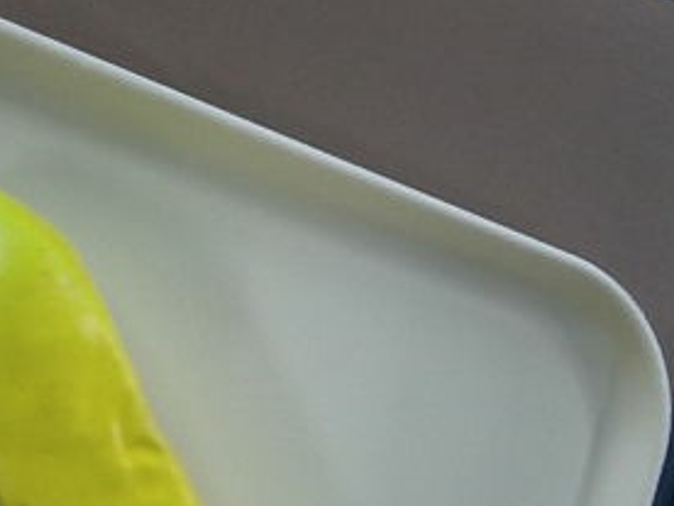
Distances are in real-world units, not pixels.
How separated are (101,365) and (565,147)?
117 millimetres

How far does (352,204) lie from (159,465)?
2.61 inches

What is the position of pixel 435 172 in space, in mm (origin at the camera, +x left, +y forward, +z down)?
(-22, 249, -18)

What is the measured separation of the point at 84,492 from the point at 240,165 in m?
0.07

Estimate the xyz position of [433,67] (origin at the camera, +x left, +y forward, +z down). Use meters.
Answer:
(-0.021, 0.250, -0.041)

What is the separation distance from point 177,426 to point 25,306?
43 millimetres

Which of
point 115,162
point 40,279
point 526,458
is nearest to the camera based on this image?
point 40,279

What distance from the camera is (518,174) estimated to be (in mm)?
255

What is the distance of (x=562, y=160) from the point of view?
25.8 centimetres

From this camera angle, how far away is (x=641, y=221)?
26.3cm

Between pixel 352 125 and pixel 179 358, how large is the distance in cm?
6.1

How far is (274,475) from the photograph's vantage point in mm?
232

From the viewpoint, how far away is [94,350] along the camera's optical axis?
20.3 centimetres

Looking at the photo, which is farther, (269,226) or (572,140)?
(572,140)

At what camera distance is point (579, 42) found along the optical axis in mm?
261

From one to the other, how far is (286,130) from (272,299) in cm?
3.6

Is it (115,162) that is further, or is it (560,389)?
(560,389)

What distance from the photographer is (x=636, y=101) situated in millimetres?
265

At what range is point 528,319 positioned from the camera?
0.25 metres

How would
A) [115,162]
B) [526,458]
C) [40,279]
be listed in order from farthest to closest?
[526,458] → [115,162] → [40,279]

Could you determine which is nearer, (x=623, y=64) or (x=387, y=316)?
(x=387, y=316)

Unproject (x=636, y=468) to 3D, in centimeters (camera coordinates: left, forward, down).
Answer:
(-6.6, 24.9, 4.7)

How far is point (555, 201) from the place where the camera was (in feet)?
0.84
